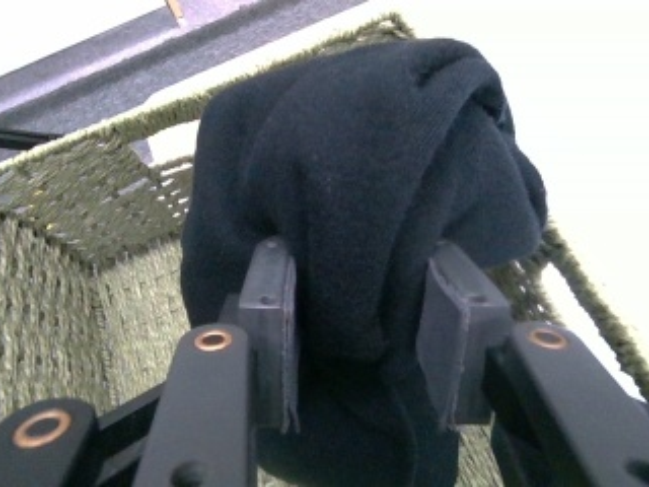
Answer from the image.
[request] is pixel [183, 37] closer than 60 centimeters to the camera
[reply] No.
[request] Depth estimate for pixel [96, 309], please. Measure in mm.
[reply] 302
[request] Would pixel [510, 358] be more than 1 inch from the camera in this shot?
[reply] Yes.
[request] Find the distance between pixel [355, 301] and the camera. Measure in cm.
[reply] 8.6
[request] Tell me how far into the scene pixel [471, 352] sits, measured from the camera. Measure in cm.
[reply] 7.5
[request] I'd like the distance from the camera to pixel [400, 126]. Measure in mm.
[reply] 83
